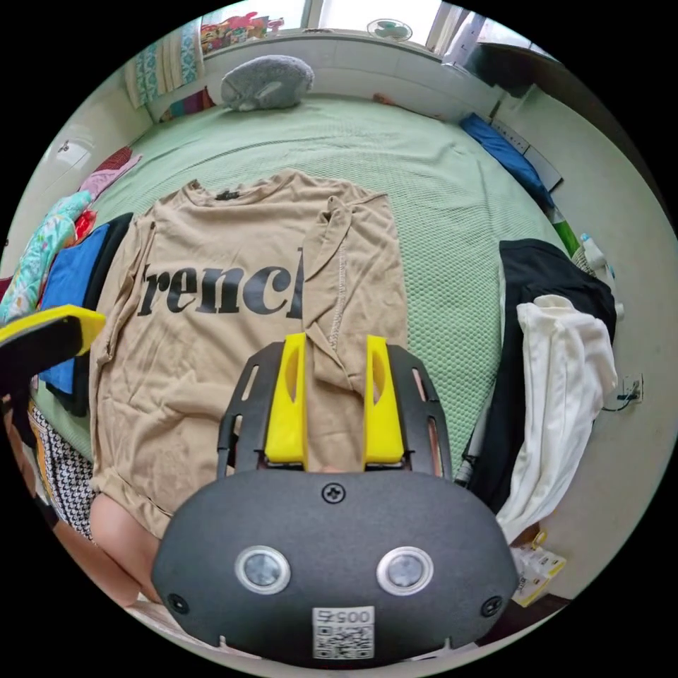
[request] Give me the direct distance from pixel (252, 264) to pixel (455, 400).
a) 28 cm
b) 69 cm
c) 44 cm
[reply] a) 28 cm
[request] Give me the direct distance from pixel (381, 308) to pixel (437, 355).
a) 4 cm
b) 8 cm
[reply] b) 8 cm
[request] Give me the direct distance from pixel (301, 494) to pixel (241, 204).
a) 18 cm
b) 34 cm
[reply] b) 34 cm
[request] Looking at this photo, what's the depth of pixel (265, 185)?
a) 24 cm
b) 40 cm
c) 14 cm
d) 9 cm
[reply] a) 24 cm
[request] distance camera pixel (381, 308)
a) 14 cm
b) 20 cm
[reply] b) 20 cm
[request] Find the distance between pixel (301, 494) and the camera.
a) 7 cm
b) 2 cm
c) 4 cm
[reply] c) 4 cm
